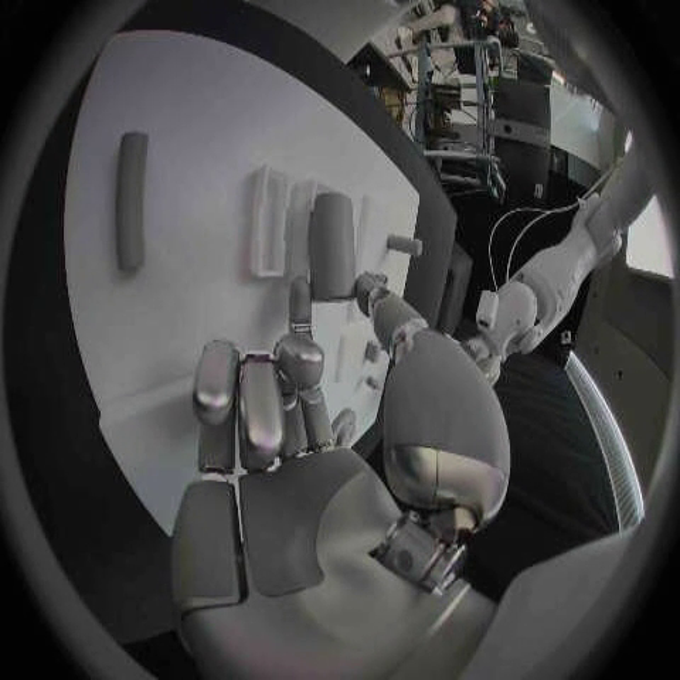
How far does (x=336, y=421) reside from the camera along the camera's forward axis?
261 millimetres

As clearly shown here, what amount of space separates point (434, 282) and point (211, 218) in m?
0.534

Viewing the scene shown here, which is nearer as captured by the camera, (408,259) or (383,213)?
(383,213)

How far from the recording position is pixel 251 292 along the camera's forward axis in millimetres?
122

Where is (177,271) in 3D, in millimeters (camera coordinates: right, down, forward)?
(-88, -30, 82)

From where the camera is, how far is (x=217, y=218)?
0.090 meters

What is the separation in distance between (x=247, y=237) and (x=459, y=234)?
3.063 m

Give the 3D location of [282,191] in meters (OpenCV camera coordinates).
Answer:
(-0.034, -0.077, 0.107)

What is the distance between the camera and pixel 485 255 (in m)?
2.043

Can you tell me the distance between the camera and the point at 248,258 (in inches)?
4.47

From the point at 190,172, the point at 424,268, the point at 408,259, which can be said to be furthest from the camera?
the point at 424,268

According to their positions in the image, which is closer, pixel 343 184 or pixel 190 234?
pixel 190 234

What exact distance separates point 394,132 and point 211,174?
0.229 m

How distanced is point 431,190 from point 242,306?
39.4cm

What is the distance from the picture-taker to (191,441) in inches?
4.35

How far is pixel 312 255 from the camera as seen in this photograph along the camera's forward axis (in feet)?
0.425

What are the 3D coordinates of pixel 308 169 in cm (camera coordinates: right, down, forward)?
(-2.0, -10.3, 12.2)

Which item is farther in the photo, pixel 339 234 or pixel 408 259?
pixel 408 259

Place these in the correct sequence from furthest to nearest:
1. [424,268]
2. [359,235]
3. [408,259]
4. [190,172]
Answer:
1. [424,268]
2. [408,259]
3. [359,235]
4. [190,172]

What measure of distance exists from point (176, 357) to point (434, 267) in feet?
1.745

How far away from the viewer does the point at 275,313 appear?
14.2cm

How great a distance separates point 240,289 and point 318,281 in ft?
0.176

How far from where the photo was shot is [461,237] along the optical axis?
225.0 centimetres
